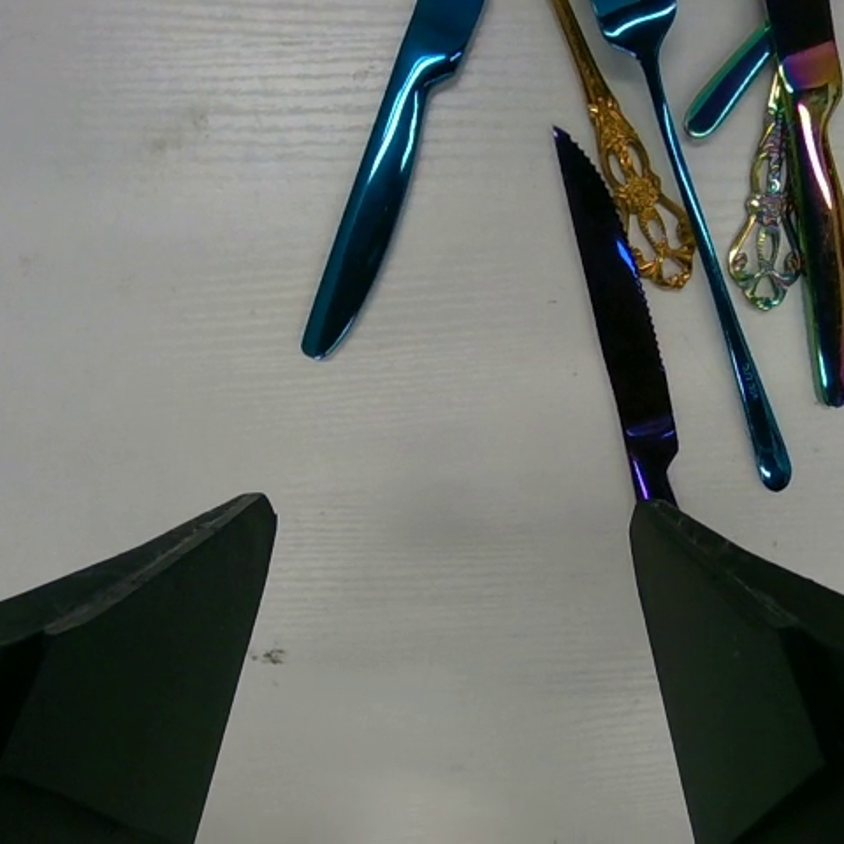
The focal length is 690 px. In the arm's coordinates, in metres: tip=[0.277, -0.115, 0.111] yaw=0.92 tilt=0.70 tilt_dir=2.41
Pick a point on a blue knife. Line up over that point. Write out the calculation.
Blue knife: at (435, 44)
Spot straight below the gripper: (444, 429)
Gap right in the picture ≈ -0.002 m
Gap up in the picture ≈ 0.123 m
Picture right, in the arm's axes = (cos(yaw), sin(yaw)) = (cos(0.92), sin(0.92)) = (0.606, 0.796)
Picture up, in the arm's axes = (-sin(yaw), cos(yaw)) = (-0.796, 0.606)
Move = gap right · picture right + gap up · picture up = -0.002 · (0.606, 0.796) + 0.123 · (-0.796, 0.606) = (-0.099, 0.073) m
Target = tip + move = (0.277, -0.115) + (-0.099, 0.073) = (0.178, -0.042) m
Length of the move = √((-0.099)² + 0.073²) = 0.123 m
Already lined up (within 0.02 m)? 0.123 ≥ 0.02, so no
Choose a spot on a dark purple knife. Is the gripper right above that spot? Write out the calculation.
Dark purple knife: at (621, 317)
Spot straight below the gripper: (444, 429)
Gap right in the picture ≈ 0.060 m
Gap up in the picture ≈ 0.040 m
Picture right, in the arm's axes = (cos(yaw), sin(yaw)) = (cos(0.92), sin(0.92)) = (0.606, 0.796)
Picture up, in the arm's axes = (-sin(yaw), cos(yaw)) = (-0.796, 0.606)
Move = gap right · picture right + gap up · picture up = 0.060 · (0.606, 0.796) + 0.040 · (-0.796, 0.606) = (0.005, 0.072) m
Target = tip + move = (0.277, -0.115) + (0.005, 0.072) = (0.282, -0.043) m
Length of the move = √(0.005² + 0.072²) = 0.072 m
Lined up (within 0.02 m)? 0.072 ≥ 0.02, so no
